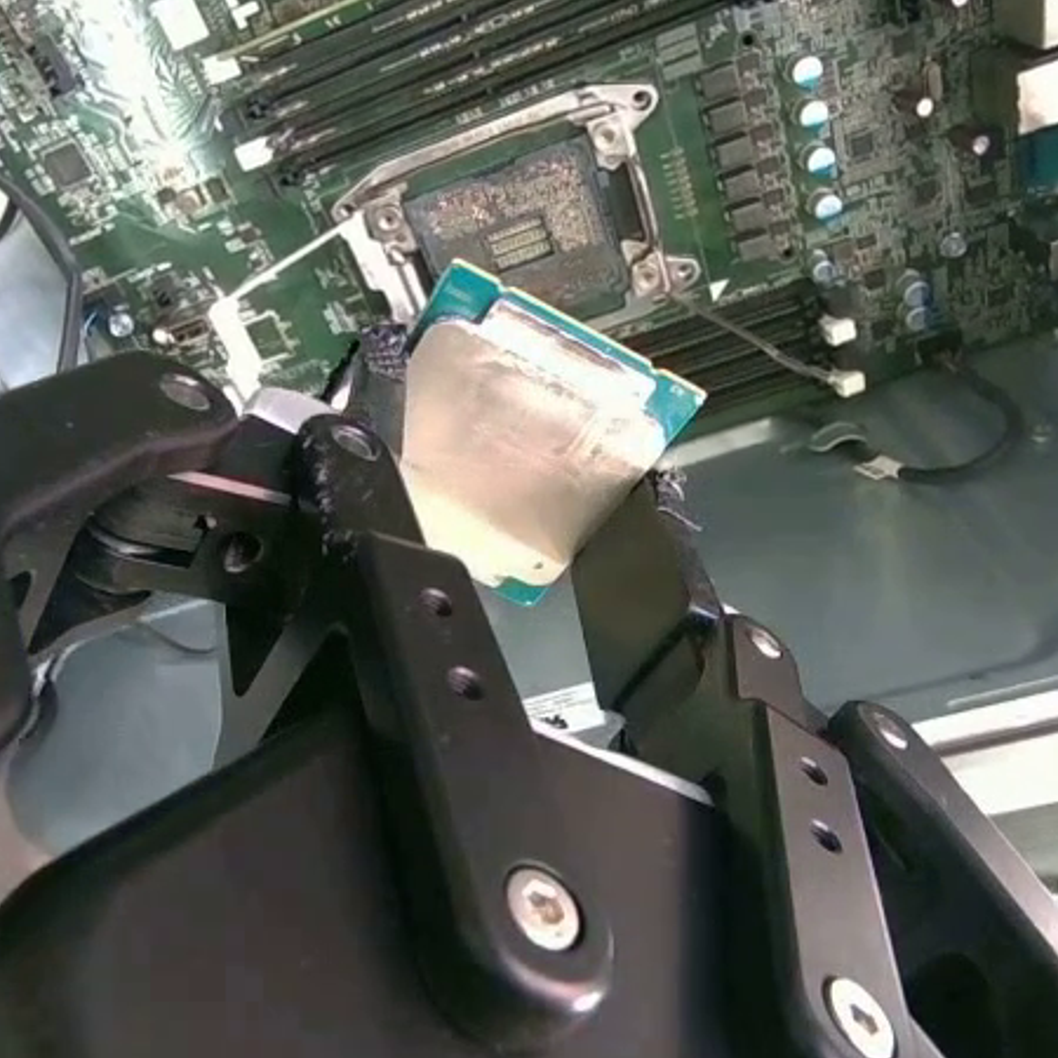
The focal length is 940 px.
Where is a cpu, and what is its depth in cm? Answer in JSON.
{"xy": [534, 447], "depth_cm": 14.5}
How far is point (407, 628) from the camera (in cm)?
8.2
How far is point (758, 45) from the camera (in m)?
0.261
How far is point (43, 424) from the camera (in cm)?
8.7
